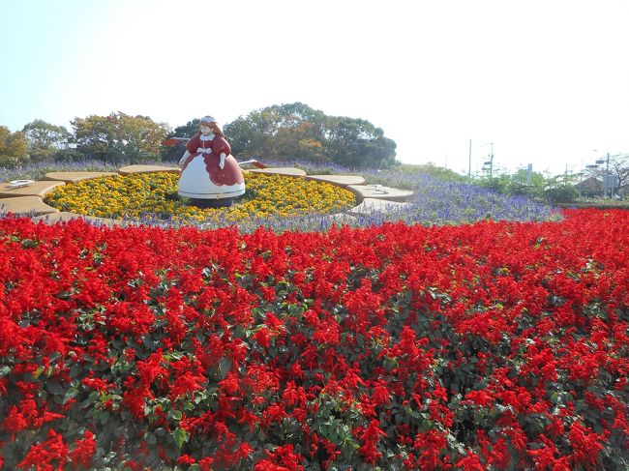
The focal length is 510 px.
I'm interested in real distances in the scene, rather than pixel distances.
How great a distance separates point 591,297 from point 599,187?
29828 mm

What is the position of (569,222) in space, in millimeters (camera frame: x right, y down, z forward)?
(3841, -189, 7629)

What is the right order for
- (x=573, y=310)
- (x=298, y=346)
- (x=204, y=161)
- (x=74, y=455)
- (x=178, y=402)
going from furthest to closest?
(x=204, y=161) → (x=573, y=310) → (x=298, y=346) → (x=178, y=402) → (x=74, y=455)

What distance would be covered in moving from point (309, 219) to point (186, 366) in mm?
5125

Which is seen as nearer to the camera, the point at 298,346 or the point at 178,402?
the point at 178,402

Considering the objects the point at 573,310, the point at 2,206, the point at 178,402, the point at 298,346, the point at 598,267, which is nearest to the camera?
the point at 178,402

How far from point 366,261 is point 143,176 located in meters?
9.45

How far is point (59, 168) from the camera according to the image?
13781 mm

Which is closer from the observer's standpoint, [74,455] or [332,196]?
[74,455]

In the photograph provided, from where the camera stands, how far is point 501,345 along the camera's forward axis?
366 cm

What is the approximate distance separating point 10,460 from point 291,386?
1348 mm

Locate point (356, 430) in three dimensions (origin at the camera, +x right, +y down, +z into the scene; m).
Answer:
(0.22, 1.02, 2.65)

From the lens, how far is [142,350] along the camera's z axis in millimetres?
2881

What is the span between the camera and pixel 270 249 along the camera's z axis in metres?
4.32

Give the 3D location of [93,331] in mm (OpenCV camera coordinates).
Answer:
(-1269, 550, 2906)

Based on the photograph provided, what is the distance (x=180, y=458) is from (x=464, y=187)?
11566 mm

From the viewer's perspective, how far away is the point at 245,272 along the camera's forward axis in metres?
3.73

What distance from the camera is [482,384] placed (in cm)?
324

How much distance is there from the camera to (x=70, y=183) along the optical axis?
11000 mm

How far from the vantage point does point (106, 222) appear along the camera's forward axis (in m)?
7.11

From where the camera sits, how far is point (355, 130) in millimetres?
23125

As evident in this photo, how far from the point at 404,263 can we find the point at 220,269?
1.48 m

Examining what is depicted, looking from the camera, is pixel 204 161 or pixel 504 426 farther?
pixel 204 161
